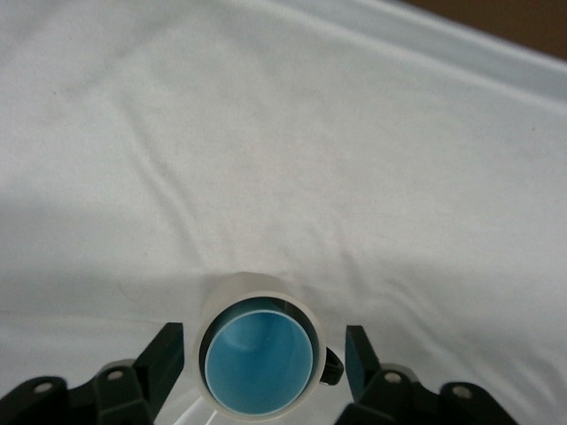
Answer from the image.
Of point (150, 370) and point (22, 326), the more remote from the camera is point (22, 326).
Relative to the camera, the cup near (260, 370) sits at a depth of 0.270 m.
Between point (436, 216) and point (22, 25), the greater distance from the camera belongs to point (436, 216).
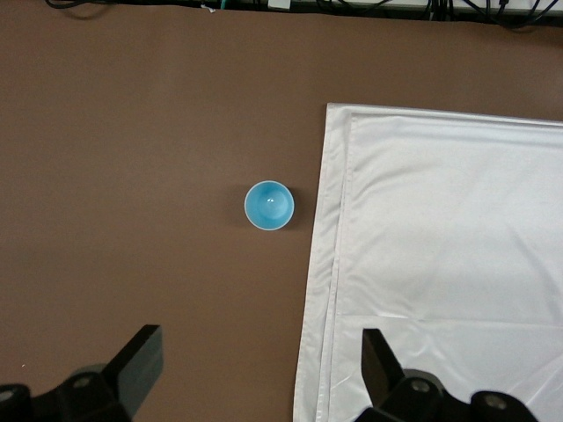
Relative to the camera, point (485, 232) sits at a depth of 0.591 m.
